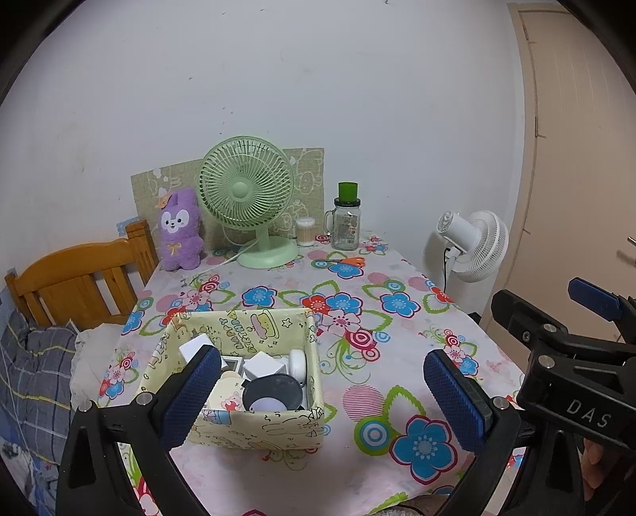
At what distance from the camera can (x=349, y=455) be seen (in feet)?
0.749

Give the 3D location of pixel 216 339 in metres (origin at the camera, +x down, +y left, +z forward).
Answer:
(0.089, 0.149, 0.320)

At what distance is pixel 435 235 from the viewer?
3.087 feet

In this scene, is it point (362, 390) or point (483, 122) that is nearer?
point (362, 390)

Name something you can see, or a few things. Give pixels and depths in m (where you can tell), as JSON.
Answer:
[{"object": "lavender ball", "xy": [268, 405], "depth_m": 0.249}, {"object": "white floor fan", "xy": [473, 246], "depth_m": 0.758}, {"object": "wooden chair", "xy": [80, 278]}, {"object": "green lid", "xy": [348, 192], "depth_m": 0.618}, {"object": "purple plush toy", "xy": [181, 230], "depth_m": 0.572}, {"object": "floral tablecloth", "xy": [358, 468], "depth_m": 0.212}]

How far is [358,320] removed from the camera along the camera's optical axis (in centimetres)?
44.1

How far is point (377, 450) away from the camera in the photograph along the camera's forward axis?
0.231 m

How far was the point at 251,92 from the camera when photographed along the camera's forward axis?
519mm

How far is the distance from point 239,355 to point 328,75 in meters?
0.756

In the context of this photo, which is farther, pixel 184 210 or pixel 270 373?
pixel 184 210

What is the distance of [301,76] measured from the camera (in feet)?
1.724

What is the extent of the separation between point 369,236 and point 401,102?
488 millimetres

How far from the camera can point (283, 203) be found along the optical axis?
1.700ft

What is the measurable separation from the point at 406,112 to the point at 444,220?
0.407 m

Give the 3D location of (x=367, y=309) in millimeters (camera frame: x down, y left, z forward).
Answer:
(62, -91, 465)

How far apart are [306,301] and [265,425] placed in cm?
31.5

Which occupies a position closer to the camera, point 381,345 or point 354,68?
point 381,345

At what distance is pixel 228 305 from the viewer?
1.578 feet
